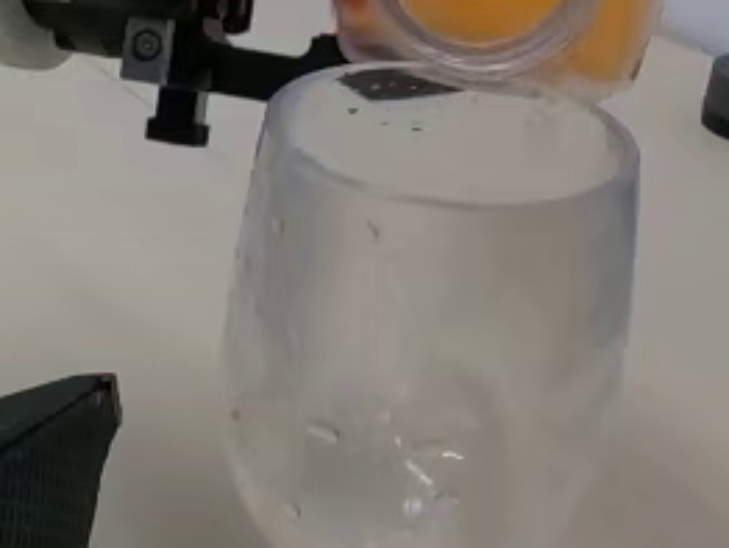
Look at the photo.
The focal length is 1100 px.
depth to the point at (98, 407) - 0.098 metres
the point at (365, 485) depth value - 0.179 metres
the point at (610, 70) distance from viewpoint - 0.198 metres
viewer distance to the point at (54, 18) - 0.230 metres
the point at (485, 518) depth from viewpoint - 0.185 metres
